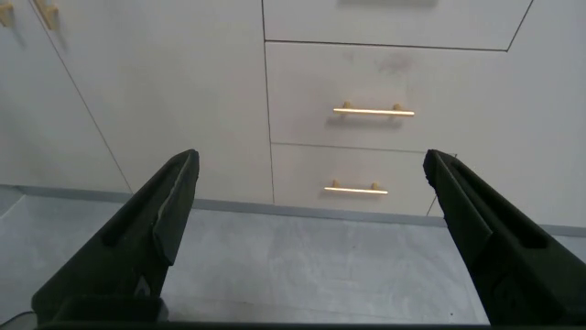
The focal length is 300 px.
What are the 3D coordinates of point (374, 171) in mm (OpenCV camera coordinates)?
(196, 14, 712)

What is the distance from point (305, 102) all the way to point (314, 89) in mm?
33

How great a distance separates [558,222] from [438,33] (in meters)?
0.698

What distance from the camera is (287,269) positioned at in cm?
78.1

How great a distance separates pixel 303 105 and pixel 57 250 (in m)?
0.786

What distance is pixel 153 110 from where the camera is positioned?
622 mm

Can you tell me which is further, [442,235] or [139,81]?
[442,235]

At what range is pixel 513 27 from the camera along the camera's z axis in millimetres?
479

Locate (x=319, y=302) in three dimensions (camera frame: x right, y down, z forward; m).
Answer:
(0.066, 0.335, 0.739)

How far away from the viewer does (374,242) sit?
86.4cm

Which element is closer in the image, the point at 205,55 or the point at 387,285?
the point at 205,55

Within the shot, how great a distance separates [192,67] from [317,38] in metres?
0.232

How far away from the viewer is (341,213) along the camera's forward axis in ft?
2.945

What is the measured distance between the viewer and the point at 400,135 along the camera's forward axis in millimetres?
634

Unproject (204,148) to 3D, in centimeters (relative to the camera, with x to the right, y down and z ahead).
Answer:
(-19.9, -4.1, 68.0)

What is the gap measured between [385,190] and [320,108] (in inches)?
11.59

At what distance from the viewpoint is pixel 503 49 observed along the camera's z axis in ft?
1.651

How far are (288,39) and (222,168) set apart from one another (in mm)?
346

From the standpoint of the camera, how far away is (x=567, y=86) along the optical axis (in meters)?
0.545

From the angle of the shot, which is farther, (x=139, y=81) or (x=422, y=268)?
(x=422, y=268)

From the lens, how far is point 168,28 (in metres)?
0.504
